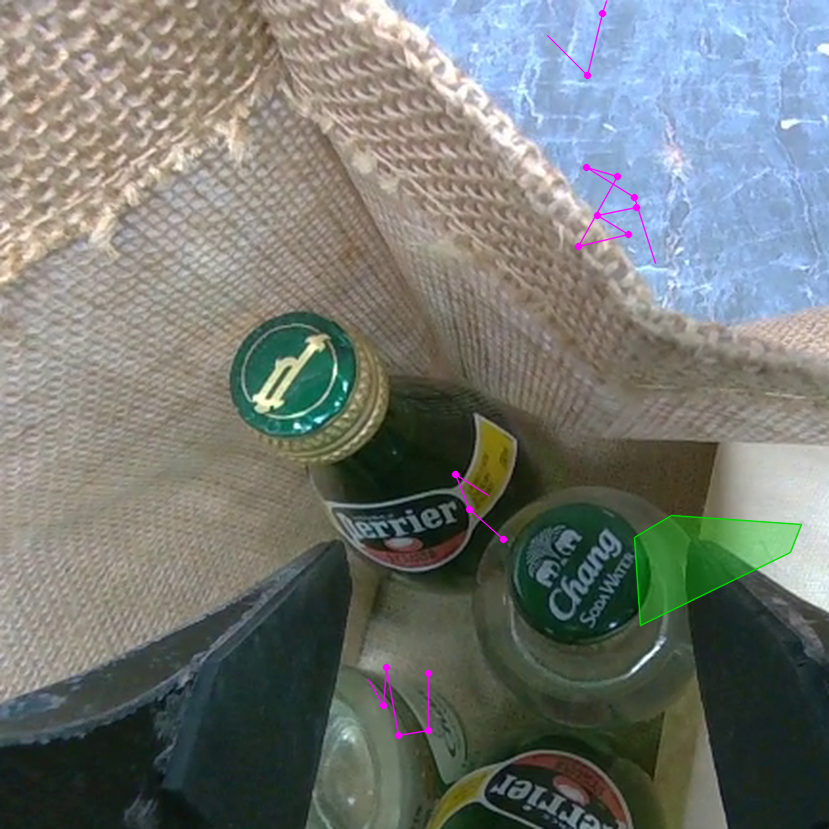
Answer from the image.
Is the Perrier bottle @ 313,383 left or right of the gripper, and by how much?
Left: 3.4 centimeters.
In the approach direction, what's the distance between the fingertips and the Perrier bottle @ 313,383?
1.2 centimeters.
